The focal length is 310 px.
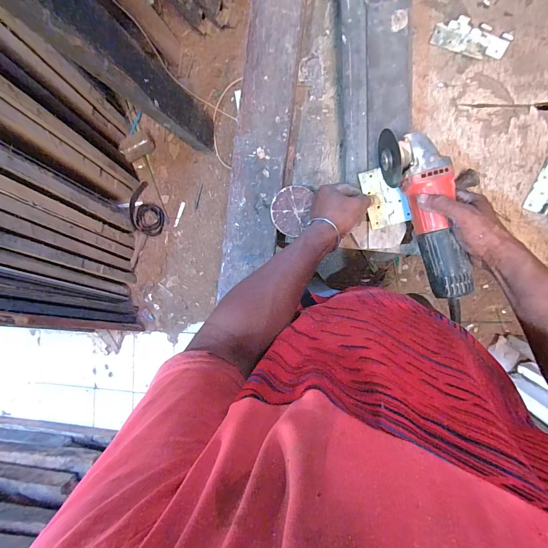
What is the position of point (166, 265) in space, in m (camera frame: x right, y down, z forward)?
(-0.473, -0.039, 1.358)

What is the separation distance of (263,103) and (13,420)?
1.910 metres

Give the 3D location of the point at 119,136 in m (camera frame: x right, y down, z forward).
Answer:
(-0.645, -0.575, 1.285)

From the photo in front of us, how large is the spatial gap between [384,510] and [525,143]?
653mm

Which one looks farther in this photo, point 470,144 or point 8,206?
point 8,206

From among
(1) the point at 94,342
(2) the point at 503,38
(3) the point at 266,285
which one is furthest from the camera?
(1) the point at 94,342

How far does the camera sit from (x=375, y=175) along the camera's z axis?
513 millimetres

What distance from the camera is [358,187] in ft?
1.726

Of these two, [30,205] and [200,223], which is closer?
[30,205]

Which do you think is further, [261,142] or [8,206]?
[8,206]

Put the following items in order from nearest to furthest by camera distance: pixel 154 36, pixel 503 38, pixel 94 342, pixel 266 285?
pixel 266 285 < pixel 503 38 < pixel 154 36 < pixel 94 342

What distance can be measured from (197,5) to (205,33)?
0.096 m

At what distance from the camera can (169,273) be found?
1364 mm

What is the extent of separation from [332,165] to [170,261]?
37.77 inches

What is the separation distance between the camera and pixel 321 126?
1.944 feet

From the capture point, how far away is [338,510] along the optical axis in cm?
14.2

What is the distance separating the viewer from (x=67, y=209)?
1.002 meters

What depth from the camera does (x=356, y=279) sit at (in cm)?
121.0

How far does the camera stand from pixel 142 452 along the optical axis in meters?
0.203

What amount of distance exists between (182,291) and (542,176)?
1244 millimetres

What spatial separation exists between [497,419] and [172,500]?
0.200 meters

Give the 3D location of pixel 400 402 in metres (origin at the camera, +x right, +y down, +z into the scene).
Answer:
(0.088, 0.089, 0.213)

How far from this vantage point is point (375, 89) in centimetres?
49.9
